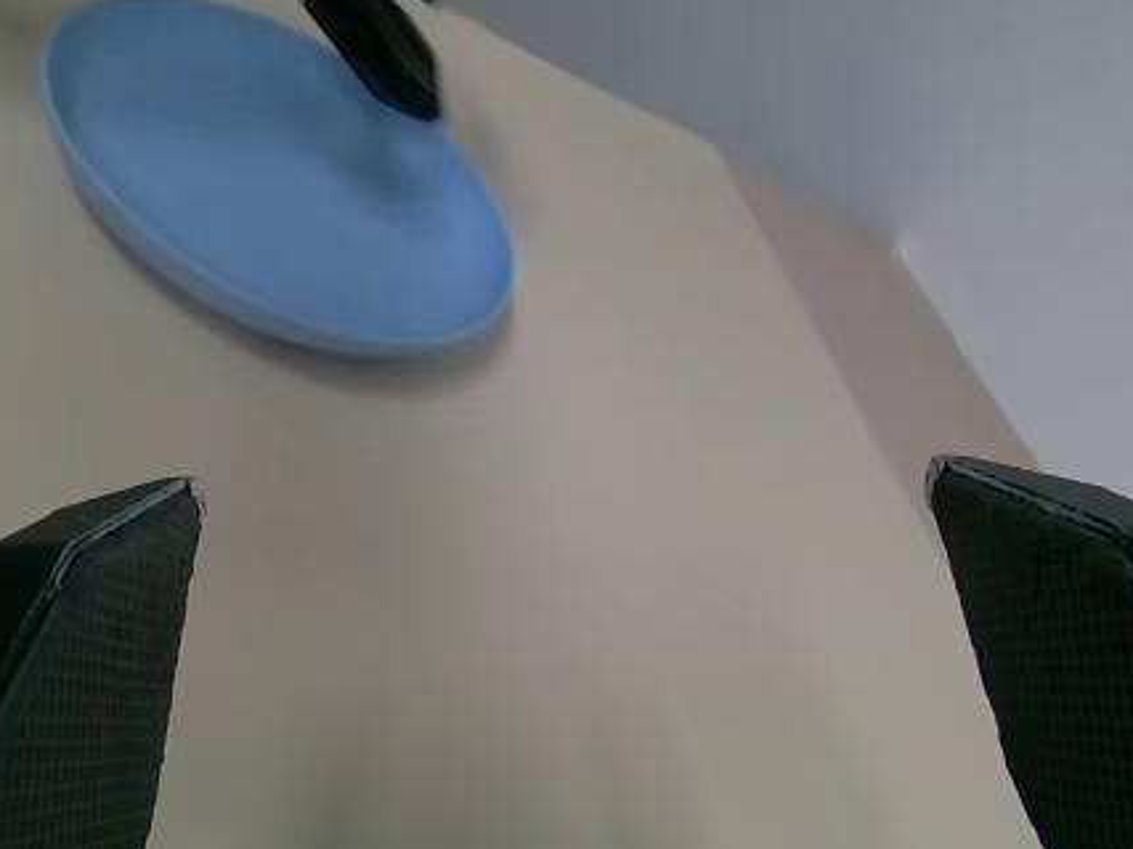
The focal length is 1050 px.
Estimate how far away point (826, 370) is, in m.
0.614
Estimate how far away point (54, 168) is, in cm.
34.7
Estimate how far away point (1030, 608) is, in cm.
8.4
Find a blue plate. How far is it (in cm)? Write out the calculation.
Position in the image: (322, 216)
Endpoints: (55, 29), (484, 328)
Apparent size = sqrt((484 - 55)^2 + (328 - 29)^2) = 523 px
Real size: about 18.9 cm
Distance from the camera = focal length * real size / apparent size = 1050 * 18.9 / 523 = 37.9 cm
